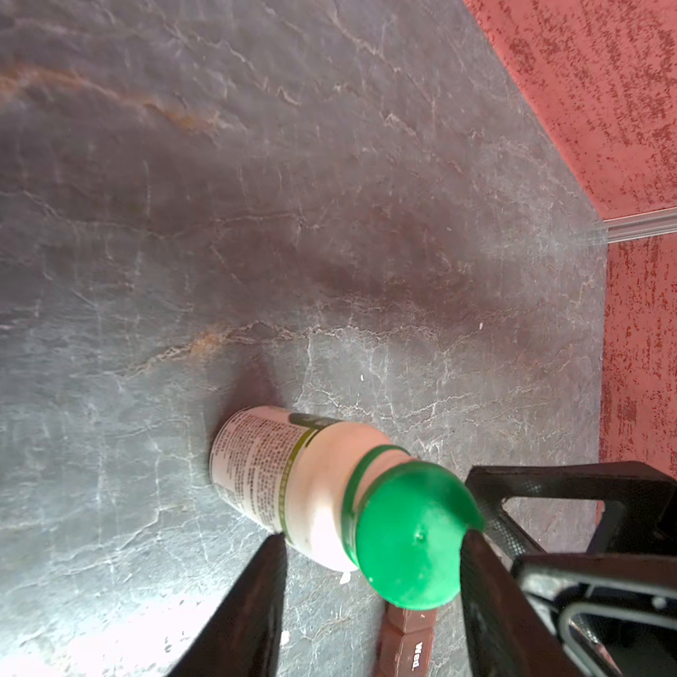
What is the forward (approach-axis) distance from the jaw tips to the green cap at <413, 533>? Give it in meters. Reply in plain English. Counting only the direction the gripper points, the green cap at <413, 533> is ahead of the jaw tips by 0.014 meters.
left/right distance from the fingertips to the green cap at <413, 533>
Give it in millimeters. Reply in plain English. The arm's lateral step to align the jaws with the green cap at <413, 533> is 13 millimeters to the right.
